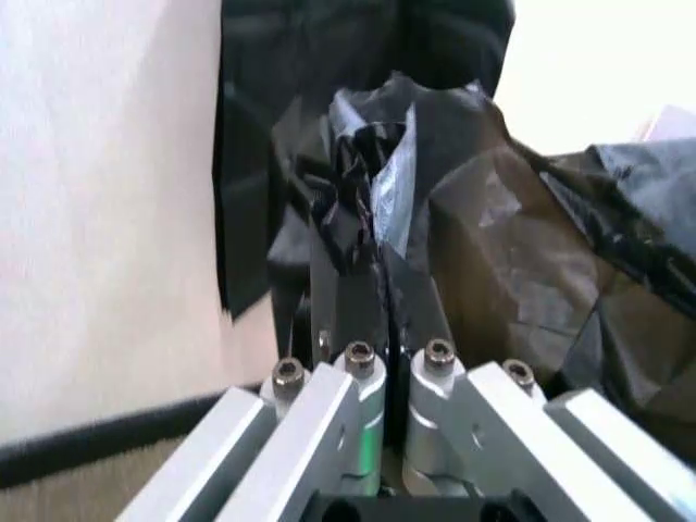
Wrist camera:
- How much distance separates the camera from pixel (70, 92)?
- 0.280 meters or so.
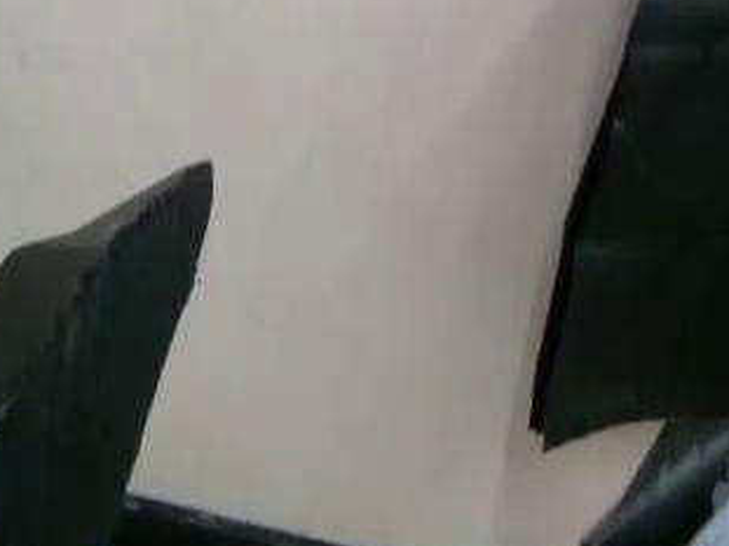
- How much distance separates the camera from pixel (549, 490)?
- 0.599 meters or so.
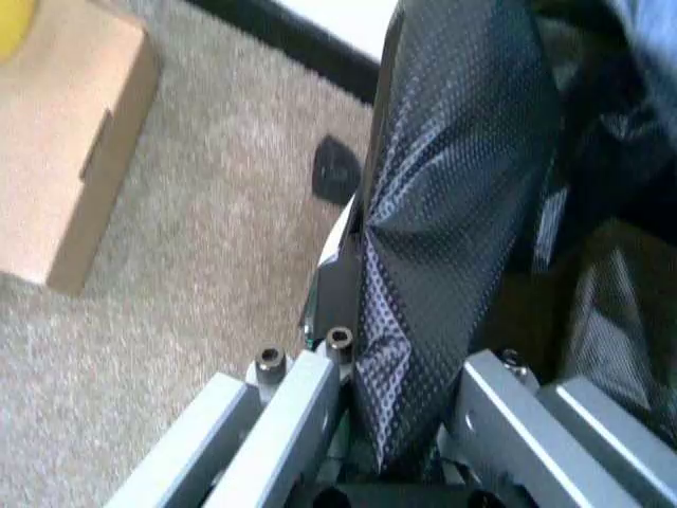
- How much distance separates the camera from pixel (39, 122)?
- 0.256 meters or so.
